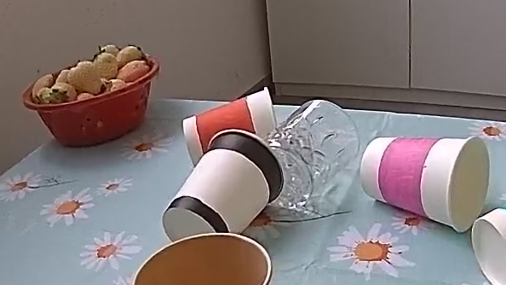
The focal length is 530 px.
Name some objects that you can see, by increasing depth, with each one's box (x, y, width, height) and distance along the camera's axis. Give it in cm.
- red and white cup: [360, 137, 130, 95]; 38.4 cm
- black and white cup: [163, 130, 120, 111]; 40.2 cm
- clear plastic cup: [266, 100, 95, 120]; 44.4 cm
- red and white cup: [183, 90, 94, 76]; 50.2 cm
- red plastic basket: [22, 56, 137, 91]; 57.9 cm

